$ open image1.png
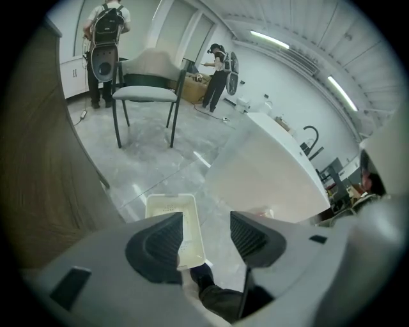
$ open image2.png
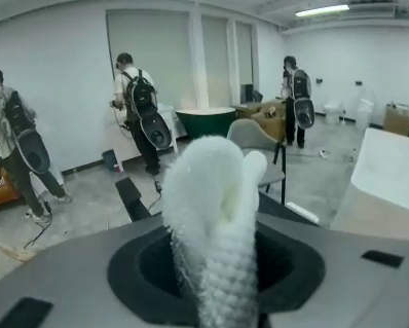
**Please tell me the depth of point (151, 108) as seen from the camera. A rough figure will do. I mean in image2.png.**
170 centimetres

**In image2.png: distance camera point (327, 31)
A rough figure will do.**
241 centimetres

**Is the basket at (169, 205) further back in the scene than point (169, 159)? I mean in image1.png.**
nope

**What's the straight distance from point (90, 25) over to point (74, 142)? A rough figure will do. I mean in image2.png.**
195 centimetres

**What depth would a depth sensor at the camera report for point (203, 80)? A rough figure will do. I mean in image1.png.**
172 centimetres

